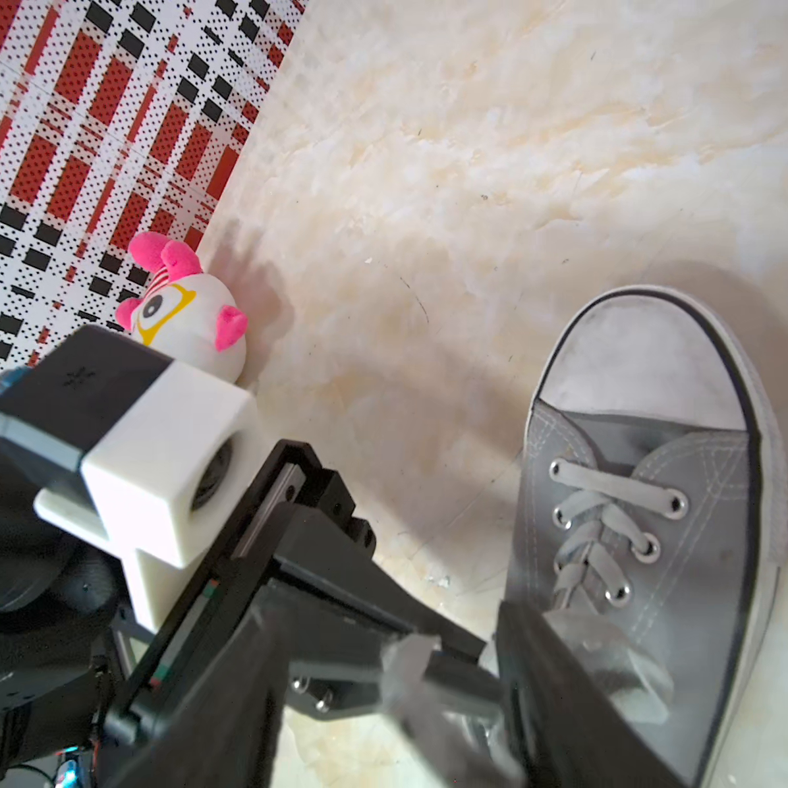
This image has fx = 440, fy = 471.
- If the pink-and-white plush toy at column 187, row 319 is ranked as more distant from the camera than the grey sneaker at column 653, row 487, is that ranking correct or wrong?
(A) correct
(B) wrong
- (A)
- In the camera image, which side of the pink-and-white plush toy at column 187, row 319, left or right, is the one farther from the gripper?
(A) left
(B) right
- (A)
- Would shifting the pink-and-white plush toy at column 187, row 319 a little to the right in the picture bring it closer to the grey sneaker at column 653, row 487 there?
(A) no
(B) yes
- (B)
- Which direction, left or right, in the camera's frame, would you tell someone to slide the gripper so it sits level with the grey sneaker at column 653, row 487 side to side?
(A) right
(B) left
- (A)
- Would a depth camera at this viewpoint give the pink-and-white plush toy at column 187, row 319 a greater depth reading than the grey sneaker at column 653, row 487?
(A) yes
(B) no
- (A)
